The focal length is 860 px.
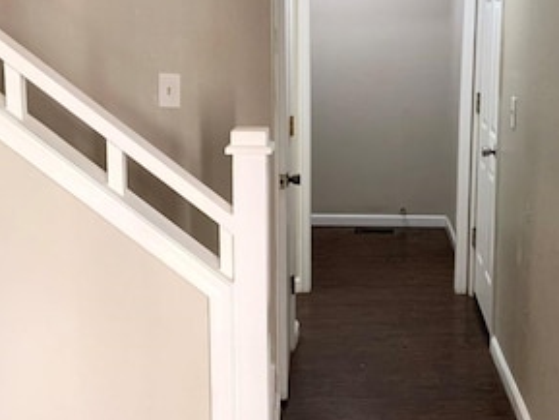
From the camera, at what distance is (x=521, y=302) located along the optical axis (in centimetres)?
313

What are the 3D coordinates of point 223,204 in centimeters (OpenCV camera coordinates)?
(-13, -2, 209)

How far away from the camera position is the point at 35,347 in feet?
7.16

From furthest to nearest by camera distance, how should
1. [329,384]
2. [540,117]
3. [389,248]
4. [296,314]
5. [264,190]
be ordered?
[389,248]
[296,314]
[329,384]
[540,117]
[264,190]

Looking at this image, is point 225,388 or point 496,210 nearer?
point 225,388

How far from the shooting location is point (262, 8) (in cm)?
287

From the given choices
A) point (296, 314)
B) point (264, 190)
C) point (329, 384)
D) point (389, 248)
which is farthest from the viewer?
point (389, 248)

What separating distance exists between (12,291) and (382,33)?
4084 mm

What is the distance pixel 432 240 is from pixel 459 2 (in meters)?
1.61

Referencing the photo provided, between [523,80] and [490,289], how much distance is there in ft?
3.75

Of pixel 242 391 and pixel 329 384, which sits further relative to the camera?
pixel 329 384

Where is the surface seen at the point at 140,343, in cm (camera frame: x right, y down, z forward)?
(-34, 33, 216)

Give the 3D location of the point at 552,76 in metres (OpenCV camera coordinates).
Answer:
(0.85, -0.42, 2.62)

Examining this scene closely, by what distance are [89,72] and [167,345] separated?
1.18 metres

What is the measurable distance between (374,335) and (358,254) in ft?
4.53

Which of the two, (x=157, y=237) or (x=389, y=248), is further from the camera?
(x=389, y=248)

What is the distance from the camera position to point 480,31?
415 centimetres

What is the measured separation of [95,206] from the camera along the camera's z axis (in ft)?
6.81

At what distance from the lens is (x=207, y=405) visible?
2166mm

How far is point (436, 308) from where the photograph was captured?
4336 millimetres

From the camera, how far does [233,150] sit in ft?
6.69

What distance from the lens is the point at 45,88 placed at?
204 cm

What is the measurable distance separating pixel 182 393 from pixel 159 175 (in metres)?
0.55
